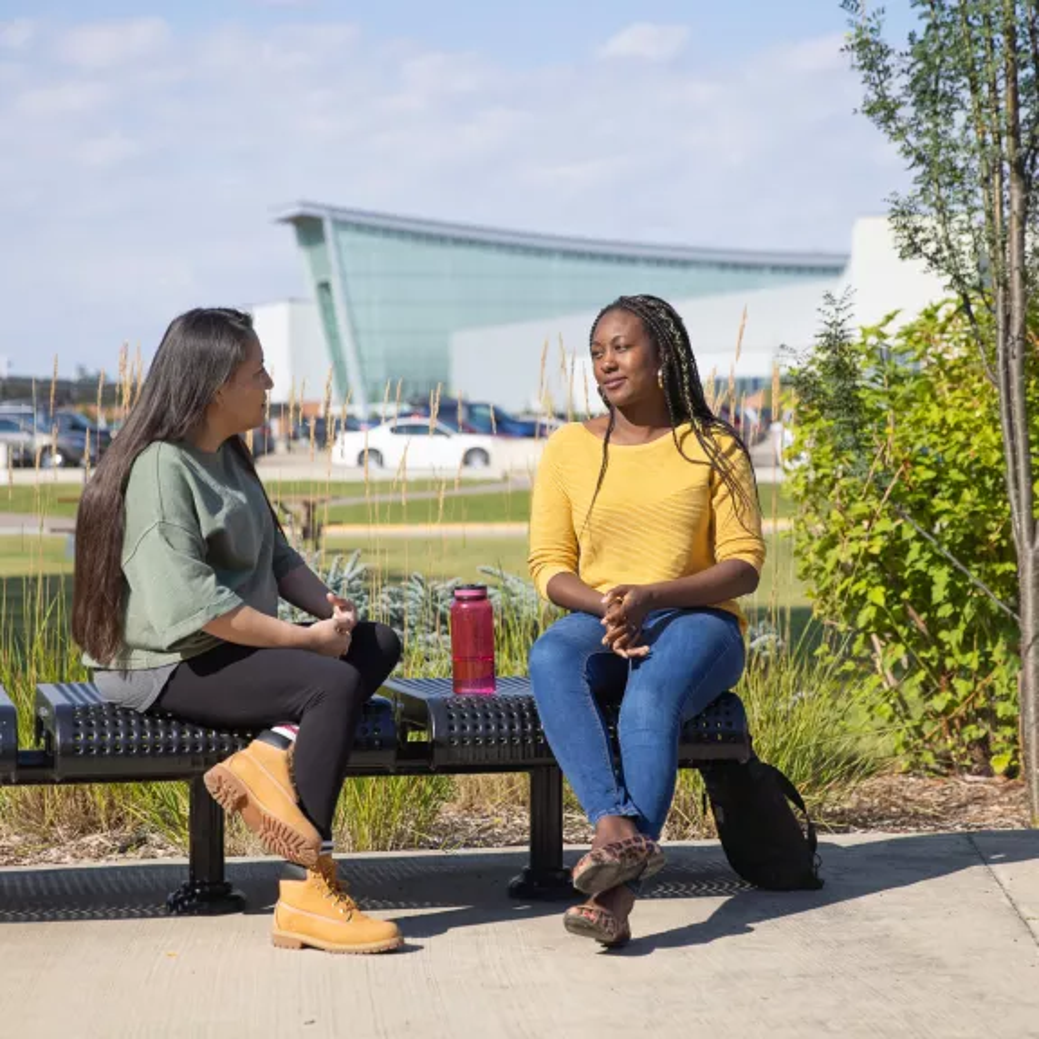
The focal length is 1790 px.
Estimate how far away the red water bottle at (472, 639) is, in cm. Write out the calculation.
Edge pixels: (470, 584), (474, 694)
Actual size ≈ 28.2 cm
Size in pixels = √((474 − 470)² + (694 − 584)²) = 110 px
Distance from the camera = focal length × actual size ÷ size in pixels = 1790 × 28.2 ÷ 110 = 458.9 cm
